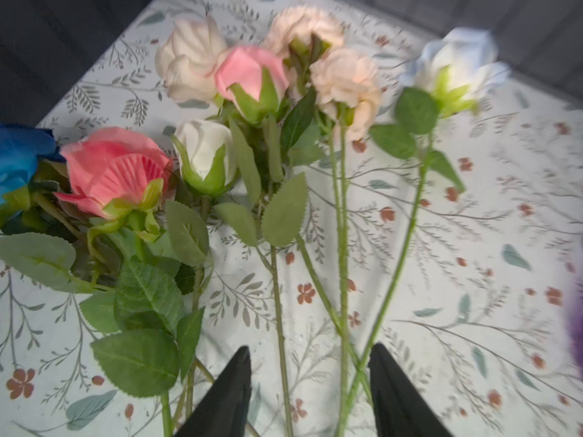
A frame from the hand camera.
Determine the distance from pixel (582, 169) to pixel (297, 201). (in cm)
33.6 cm
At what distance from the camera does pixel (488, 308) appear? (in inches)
8.2 in
